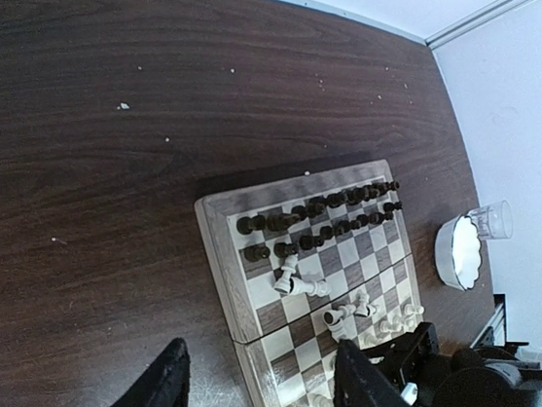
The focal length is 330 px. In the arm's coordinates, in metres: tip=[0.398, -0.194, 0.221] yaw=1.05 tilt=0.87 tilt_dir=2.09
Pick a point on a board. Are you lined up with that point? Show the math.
Board: at (286, 365)
Spot straight below the gripper: (142, 303)
Gap right in the picture ~ 0.141 m
Gap up in the picture ~ -0.065 m
Picture right, in the arm's axes = (cos(yaw), sin(yaw)) = (cos(1.05), sin(1.05)) = (0.498, 0.867)
Picture up, in the arm's axes = (-sin(yaw), cos(yaw)) = (-0.867, 0.498)
Move = gap right * picture right + gap up * picture up = 0.141 * (0.498, 0.867) + (-0.065) * (-0.867, 0.498) = (0.127, 0.090) m
Target = tip + move = (0.398, -0.194) + (0.127, 0.090) = (0.525, -0.104) m
Distance to move = sqrt(0.127**2 + 0.090**2) = 0.156 m
Lined up (within 0.02 m)? 0.156 >= 0.02, so no
